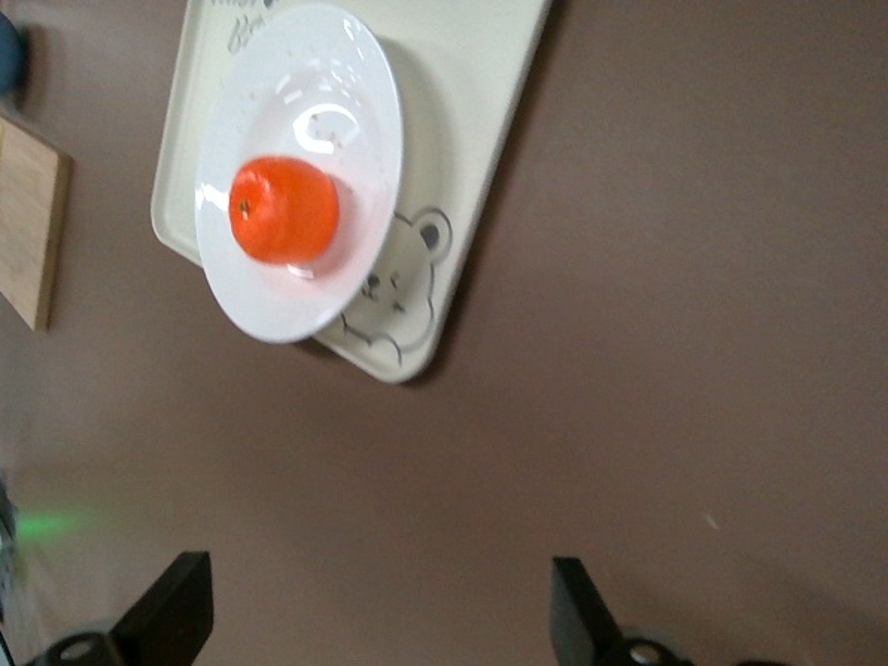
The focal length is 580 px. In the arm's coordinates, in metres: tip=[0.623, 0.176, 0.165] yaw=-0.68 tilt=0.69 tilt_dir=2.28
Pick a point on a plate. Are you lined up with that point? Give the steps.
Plate: pixel (309, 93)
Spot straight below the gripper: (606, 473)
Offset right in the picture ≈ -0.211 m
Offset up in the picture ≈ 0.253 m
Picture right, in the arm's axes = (cos(yaw), sin(yaw)) = (cos(-0.68), sin(-0.68)) = (0.778, -0.629)
Picture up, in the arm's axes = (-sin(yaw), cos(yaw)) = (0.629, 0.778)
Move = offset right · picture right + offset up · picture up = -0.211 · (0.778, -0.629) + 0.253 · (0.629, 0.778) = (-0.005, 0.330) m
Goal = tip + move = (0.623, 0.176) + (-0.005, 0.330) = (0.618, 0.506) m
Distance to move = √((-0.005)² + 0.330²) = 0.330 m
Lined up (within 0.02 m)? 0.330 ≥ 0.02, so no
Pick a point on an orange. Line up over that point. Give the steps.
Orange: pixel (282, 200)
Spot straight below the gripper: (606, 473)
Offset right in the picture ≈ -0.191 m
Offset up in the picture ≈ 0.163 m
Picture right, in the arm's axes = (cos(yaw), sin(yaw)) = (cos(-0.68), sin(-0.68)) = (0.778, -0.629)
Picture up, in the arm's axes = (-sin(yaw), cos(yaw)) = (0.629, 0.778)
Move = offset right · picture right + offset up · picture up = -0.191 · (0.778, -0.629) + 0.163 · (0.629, 0.778) = (-0.046, 0.247) m
Goal = tip + move = (0.623, 0.176) + (-0.046, 0.247) = (0.577, 0.423) m
Distance to move = √((-0.046)² + 0.247²) = 0.251 m
Lined up before the move (within 0.02 m)? 0.251 ≥ 0.02, so no
